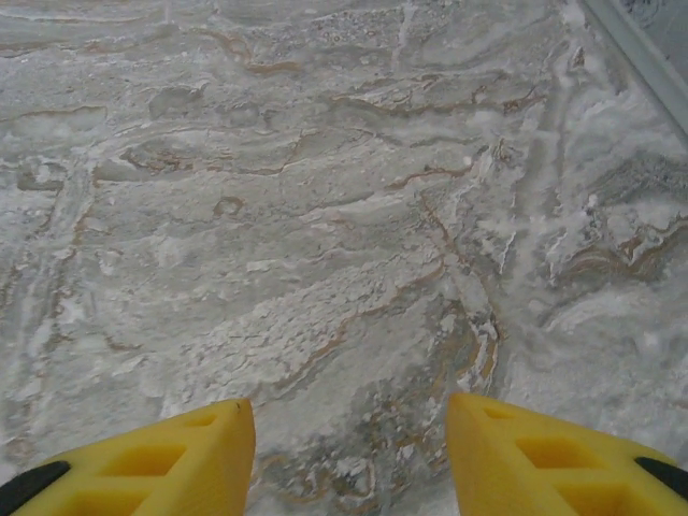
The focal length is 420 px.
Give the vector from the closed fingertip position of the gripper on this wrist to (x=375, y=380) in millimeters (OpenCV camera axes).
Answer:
(12, 16, 85)

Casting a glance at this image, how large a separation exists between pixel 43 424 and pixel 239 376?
3.33 inches

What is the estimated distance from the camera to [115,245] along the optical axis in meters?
0.20

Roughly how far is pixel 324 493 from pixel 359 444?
0.075 feet

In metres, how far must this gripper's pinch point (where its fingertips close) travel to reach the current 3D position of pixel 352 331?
0.09

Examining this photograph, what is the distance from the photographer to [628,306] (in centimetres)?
18.6

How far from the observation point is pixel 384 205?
208mm

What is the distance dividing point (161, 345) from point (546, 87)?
24.0 cm

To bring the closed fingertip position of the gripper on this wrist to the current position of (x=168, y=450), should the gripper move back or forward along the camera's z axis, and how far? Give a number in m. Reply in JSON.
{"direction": "back", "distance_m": 0.022}

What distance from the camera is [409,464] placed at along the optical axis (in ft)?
0.55

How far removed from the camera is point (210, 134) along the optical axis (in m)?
0.23

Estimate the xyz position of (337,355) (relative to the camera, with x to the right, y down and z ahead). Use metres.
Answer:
(-0.004, 0.042, 0.183)

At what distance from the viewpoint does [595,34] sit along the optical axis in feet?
0.80

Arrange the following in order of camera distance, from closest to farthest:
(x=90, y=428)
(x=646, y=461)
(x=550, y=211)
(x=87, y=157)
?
(x=646, y=461)
(x=90, y=428)
(x=550, y=211)
(x=87, y=157)

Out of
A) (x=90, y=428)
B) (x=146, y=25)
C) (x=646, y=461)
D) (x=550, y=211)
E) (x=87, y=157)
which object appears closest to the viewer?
(x=646, y=461)

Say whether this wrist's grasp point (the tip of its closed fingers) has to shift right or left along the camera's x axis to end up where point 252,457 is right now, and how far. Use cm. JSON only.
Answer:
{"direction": "left", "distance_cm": 2.2}

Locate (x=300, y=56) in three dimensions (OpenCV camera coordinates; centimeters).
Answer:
(-2.6, -11.9, 24.5)

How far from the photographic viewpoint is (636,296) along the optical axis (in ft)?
0.61

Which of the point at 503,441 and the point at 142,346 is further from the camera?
the point at 142,346

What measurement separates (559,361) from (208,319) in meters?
0.15

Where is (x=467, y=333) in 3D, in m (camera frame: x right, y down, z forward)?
(0.053, 0.033, 0.184)

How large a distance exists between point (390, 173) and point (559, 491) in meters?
0.17

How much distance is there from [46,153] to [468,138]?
0.748ft

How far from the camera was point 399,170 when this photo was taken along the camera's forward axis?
21.5cm

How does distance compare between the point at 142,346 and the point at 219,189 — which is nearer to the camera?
the point at 142,346

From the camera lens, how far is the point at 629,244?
19.7 centimetres
